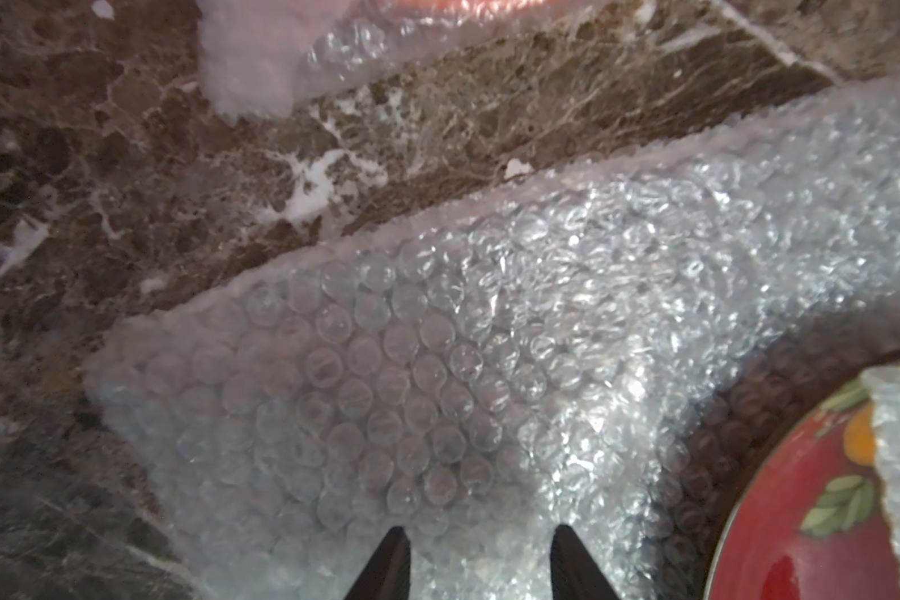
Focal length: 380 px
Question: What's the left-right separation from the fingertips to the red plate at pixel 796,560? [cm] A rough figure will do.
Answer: 10 centimeters right

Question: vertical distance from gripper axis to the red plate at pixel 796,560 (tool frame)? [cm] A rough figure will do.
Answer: 3 centimeters down

